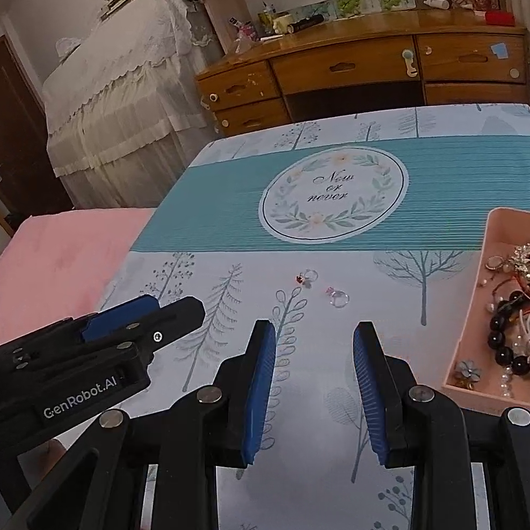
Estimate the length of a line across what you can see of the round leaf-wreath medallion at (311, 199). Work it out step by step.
Physical size: about 20.5 cm
Edge pixels: (259, 213), (408, 176)
Apparent size = sqrt((408 - 259)^2 + (213 - 176)^2) = 154 px
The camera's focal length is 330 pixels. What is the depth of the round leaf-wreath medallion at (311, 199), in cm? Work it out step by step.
Distance = focal length * physical size / apparent size = 330 * 20.5 / 154 = 43.9 cm
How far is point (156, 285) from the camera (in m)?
0.409
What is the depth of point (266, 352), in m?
0.102
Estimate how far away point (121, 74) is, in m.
1.218
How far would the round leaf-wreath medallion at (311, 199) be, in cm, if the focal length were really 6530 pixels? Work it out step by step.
Distance = focal length * physical size / apparent size = 6530 * 20.5 / 154 = 869.3 cm
